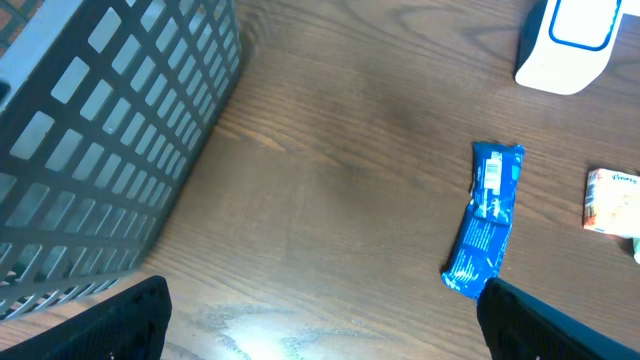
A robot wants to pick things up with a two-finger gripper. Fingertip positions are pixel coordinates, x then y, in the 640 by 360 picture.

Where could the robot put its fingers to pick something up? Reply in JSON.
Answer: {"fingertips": [[455, 198], [517, 226]]}

